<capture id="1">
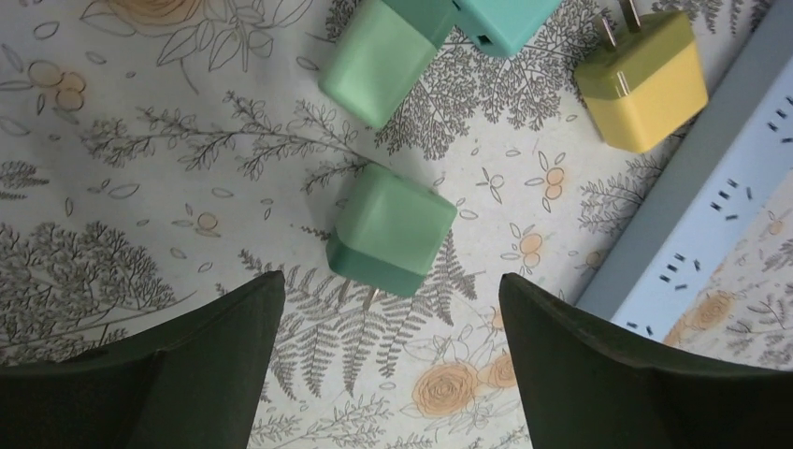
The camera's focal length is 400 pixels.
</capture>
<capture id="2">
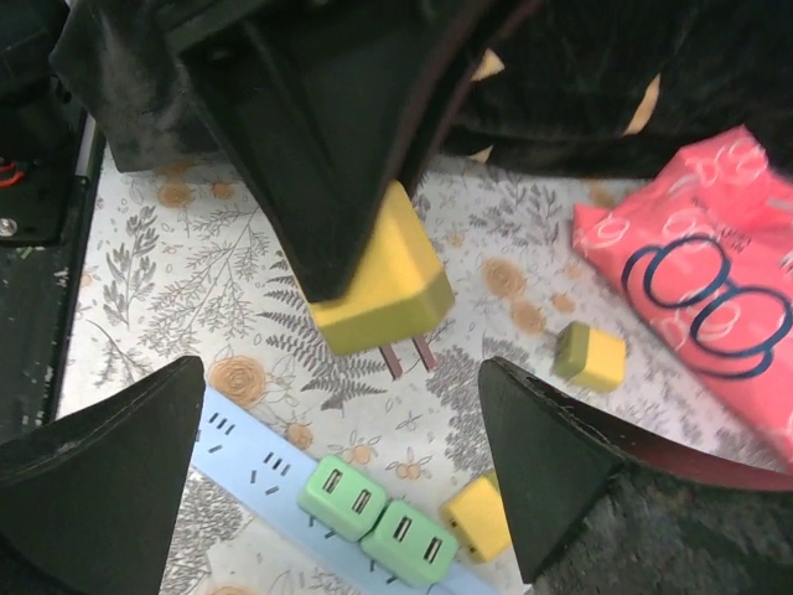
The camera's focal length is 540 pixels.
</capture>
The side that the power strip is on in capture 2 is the left.
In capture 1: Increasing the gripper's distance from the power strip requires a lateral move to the left.
